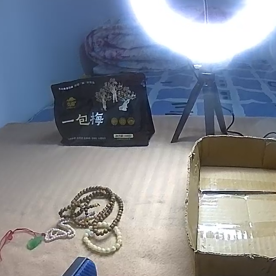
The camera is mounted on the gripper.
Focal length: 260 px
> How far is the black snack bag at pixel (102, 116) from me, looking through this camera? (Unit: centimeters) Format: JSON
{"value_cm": 60}
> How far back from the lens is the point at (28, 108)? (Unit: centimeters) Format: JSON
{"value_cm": 95}
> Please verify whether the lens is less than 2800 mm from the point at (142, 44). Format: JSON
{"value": true}
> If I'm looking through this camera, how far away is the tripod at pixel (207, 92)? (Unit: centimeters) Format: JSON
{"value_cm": 49}
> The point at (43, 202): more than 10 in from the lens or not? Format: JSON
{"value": true}
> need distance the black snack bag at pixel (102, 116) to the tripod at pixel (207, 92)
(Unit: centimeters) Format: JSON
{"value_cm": 24}
